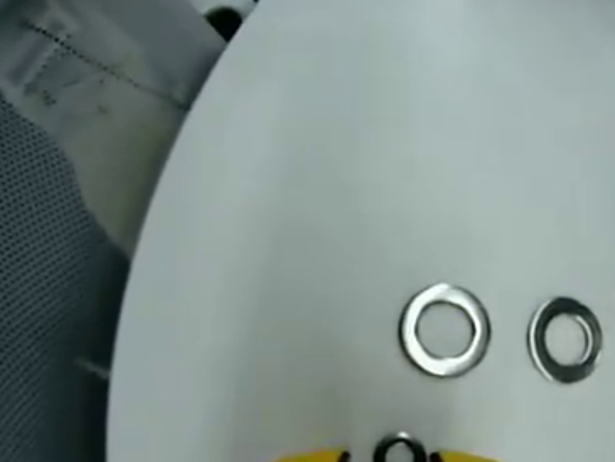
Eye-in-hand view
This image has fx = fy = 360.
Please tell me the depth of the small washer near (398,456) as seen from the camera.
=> The small washer near (398,456) sits about 10.5 centimeters away.
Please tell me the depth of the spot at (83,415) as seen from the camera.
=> The spot at (83,415) sits about 14.0 centimeters away.
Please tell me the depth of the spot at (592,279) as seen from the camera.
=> The spot at (592,279) sits about 11.7 centimeters away.
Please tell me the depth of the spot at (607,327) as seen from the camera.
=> The spot at (607,327) sits about 10.6 centimeters away.
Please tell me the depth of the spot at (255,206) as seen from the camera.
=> The spot at (255,206) sits about 16.4 centimeters away.
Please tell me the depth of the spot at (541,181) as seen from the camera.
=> The spot at (541,181) sits about 14.2 centimeters away.
